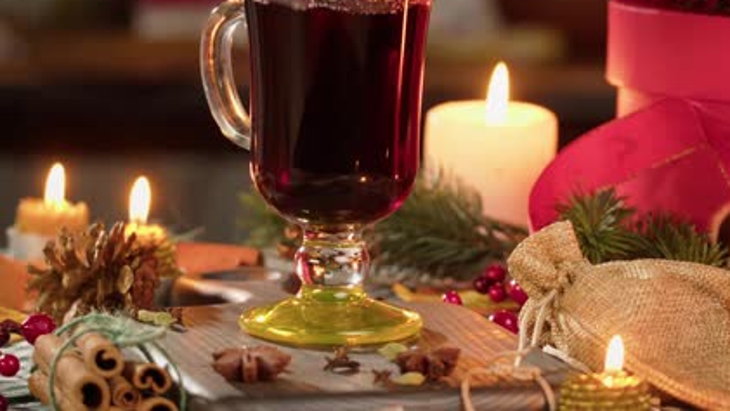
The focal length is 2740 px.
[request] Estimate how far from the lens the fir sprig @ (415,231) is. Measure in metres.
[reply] 1.099
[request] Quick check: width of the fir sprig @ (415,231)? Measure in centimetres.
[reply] 4.1
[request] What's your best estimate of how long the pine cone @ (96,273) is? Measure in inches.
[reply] 1.8
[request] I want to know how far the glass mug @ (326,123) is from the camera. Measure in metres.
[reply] 0.940
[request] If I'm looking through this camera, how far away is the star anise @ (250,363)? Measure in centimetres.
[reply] 87.9
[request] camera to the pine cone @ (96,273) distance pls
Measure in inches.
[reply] 38.4
